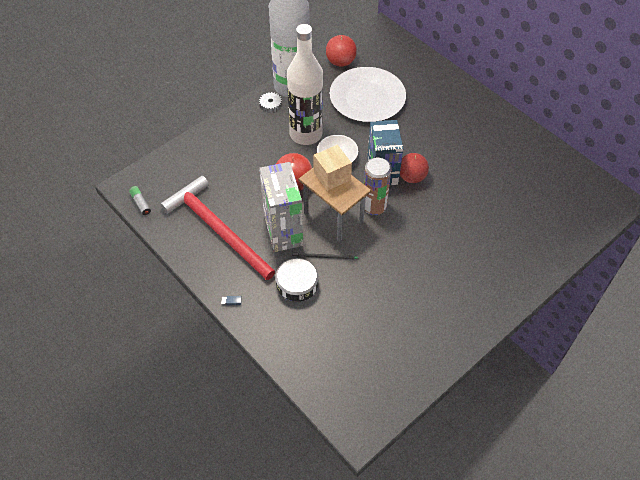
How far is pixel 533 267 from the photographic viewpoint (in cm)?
153.4

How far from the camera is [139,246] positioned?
261.4 cm

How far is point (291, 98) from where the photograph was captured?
161.5 centimetres

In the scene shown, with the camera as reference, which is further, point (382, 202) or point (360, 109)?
point (360, 109)

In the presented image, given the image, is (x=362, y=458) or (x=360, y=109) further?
(x=360, y=109)

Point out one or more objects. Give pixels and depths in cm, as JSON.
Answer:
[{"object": "block", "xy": [332, 167], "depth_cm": 146.4}, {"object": "plate", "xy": [367, 94], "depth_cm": 180.2}]

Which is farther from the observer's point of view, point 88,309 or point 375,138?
point 88,309

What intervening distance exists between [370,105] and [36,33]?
2047mm

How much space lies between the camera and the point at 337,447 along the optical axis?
1.324m

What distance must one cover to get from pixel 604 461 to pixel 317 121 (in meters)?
1.341

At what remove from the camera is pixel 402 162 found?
63.93 inches

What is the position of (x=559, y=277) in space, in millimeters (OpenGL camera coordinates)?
(484, -76, -1521)

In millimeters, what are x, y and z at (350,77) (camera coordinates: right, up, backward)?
(74, 393, -1823)

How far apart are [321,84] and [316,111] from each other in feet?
0.226

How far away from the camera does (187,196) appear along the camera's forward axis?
1.602 m

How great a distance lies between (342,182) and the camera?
4.941 feet

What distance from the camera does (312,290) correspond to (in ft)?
4.829

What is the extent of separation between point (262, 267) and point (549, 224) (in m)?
0.614
